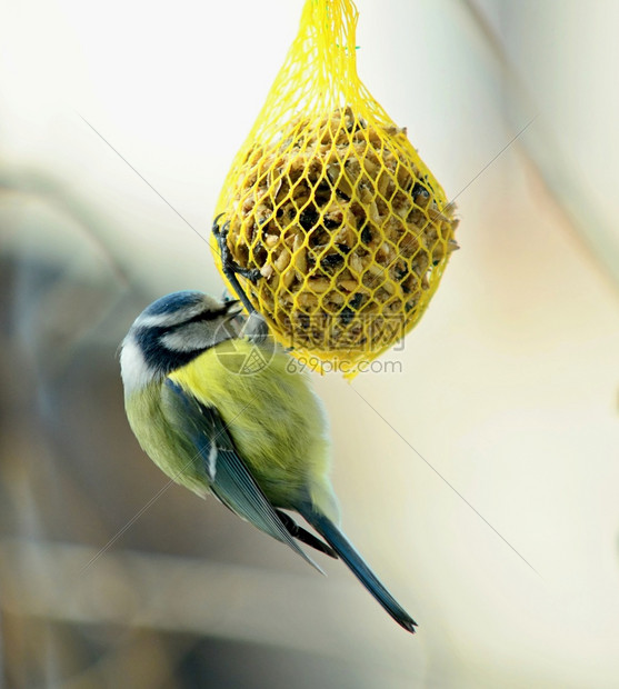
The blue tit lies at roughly 27.1cm from the camera.
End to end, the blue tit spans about 10.8cm.
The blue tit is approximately 4.3cm in width.
